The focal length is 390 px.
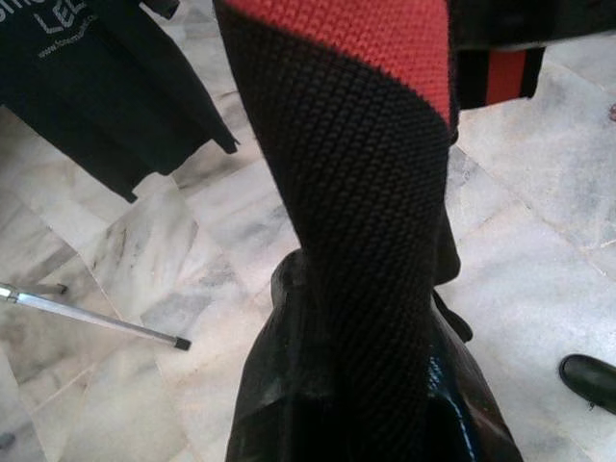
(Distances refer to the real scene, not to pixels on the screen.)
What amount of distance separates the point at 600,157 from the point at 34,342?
1428mm

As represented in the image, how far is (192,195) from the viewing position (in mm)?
1073

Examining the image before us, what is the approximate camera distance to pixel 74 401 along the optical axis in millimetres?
936

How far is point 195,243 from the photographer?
100.7cm

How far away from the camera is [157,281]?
1.00 meters

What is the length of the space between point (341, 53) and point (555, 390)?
0.79 m

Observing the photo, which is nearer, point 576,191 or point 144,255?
point 576,191

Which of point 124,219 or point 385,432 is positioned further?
point 124,219

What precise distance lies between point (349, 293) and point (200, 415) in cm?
90.2

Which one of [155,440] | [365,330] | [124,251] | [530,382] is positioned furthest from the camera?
[124,251]

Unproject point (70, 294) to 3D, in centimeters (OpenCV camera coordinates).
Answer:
(-65.5, 17.2, 106.4)

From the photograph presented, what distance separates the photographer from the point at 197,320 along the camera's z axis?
3.026ft

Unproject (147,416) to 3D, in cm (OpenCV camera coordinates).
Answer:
(-36.4, 41.1, 86.9)

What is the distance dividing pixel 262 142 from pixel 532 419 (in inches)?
30.63

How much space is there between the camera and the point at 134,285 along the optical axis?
1.01m

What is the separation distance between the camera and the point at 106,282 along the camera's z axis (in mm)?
1043

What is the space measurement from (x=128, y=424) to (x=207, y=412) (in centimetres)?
19.8

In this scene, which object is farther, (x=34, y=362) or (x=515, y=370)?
(x=34, y=362)

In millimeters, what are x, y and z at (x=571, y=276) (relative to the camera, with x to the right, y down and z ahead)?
(484, 86, 734)

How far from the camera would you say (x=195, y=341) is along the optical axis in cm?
90.3

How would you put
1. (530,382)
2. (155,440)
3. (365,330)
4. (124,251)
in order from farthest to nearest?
(124,251)
(155,440)
(530,382)
(365,330)

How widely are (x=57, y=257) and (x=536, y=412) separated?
4.039ft

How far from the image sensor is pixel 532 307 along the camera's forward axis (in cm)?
72.9
